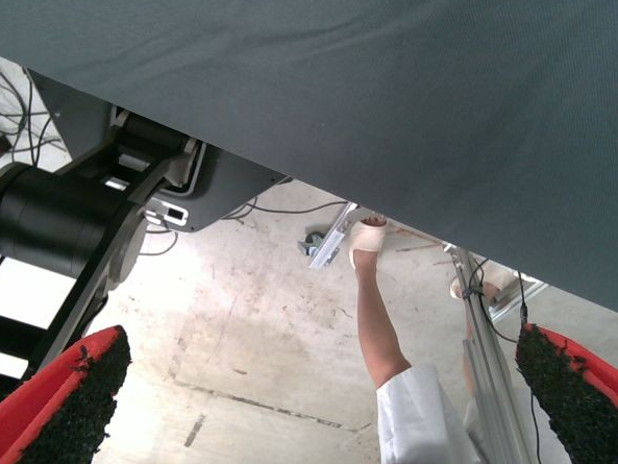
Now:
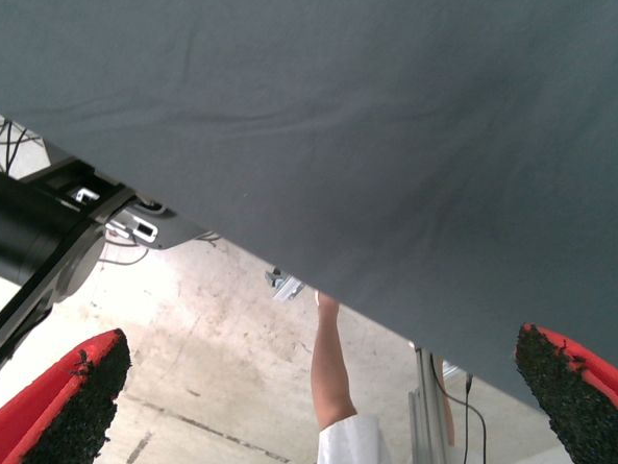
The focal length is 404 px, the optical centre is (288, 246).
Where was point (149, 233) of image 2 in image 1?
[180, 216]
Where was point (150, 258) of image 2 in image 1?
[180, 244]
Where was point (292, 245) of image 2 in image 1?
[376, 175]
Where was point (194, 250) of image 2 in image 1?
[223, 231]
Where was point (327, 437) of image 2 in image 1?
[387, 392]
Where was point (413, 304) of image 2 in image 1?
[510, 223]
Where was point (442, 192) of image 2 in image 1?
[549, 83]
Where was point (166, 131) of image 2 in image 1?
[232, 63]
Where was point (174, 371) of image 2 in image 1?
[218, 353]
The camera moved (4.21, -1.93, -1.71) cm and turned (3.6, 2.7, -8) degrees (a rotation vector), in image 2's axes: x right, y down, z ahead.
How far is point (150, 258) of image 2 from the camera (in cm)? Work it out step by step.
Match in image 1: (180, 244)
Lens distortion: small
Corrected for the turn = (180, 244) rotated by (-3.6, -2.7, 8) degrees = (159, 253)
Disparity in x = 159 - 150 = 9 px, too small to triangulate
Depth ≈ 153.3 cm
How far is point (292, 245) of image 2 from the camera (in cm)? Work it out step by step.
Match in image 1: (376, 175)
Lens distortion: small
Corrected for the turn = (376, 175) rotated by (-3.6, -2.7, 8) degrees = (363, 213)
Disparity in x = 363 - 292 = 71 px
Pixels from centre = 363 - 288 = 75 px
Depth = (focal length · move right - pixels from centre · move ahead) / disparity = (404 · 4.21 - 75 · (-1.71)) / 71 = (1700.84 - (-128.25)) / 71 = 1829.09 / 71 = 25.8 cm
